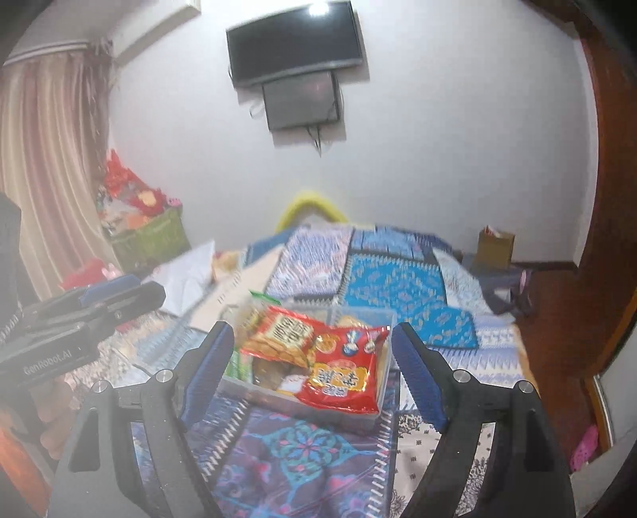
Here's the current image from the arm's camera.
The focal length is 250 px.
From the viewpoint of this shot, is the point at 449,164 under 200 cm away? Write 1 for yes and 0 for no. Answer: 1
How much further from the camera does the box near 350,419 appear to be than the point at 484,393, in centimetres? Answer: 18.0
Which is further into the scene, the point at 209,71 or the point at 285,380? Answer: point at 209,71
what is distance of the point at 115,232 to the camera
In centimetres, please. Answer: 126.7
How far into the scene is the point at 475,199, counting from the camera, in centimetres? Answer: 118.8
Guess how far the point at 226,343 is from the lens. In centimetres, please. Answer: 10.5
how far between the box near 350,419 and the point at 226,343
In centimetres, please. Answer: 21.5
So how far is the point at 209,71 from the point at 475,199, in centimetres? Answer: 182.3
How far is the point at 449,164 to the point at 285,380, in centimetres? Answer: 136.0
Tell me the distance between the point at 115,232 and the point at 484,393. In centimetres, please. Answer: 185.5
